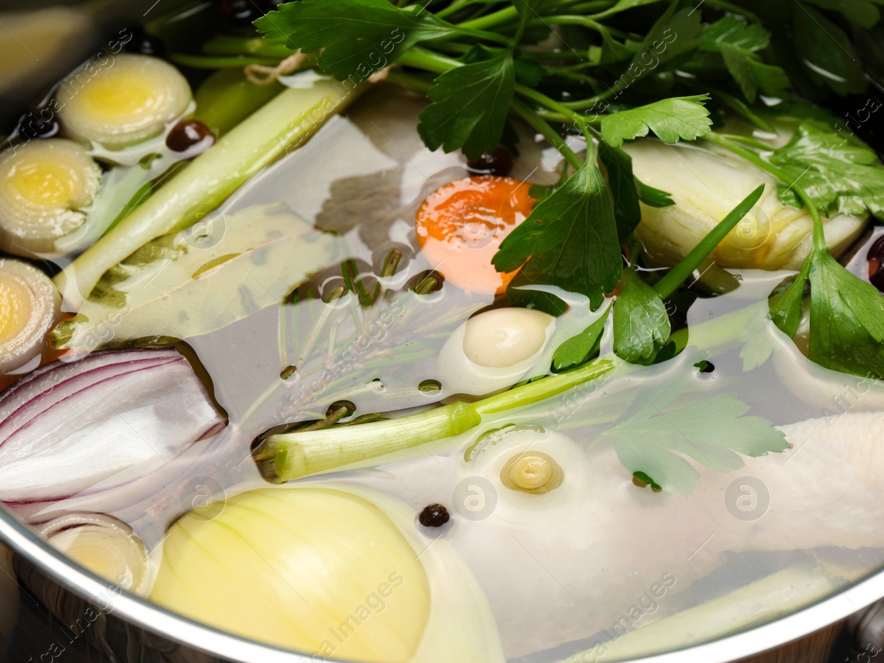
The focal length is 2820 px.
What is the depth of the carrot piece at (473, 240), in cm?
65.3
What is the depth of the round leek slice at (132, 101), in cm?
67.6
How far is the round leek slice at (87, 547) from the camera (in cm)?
60.8
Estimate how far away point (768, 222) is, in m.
0.649
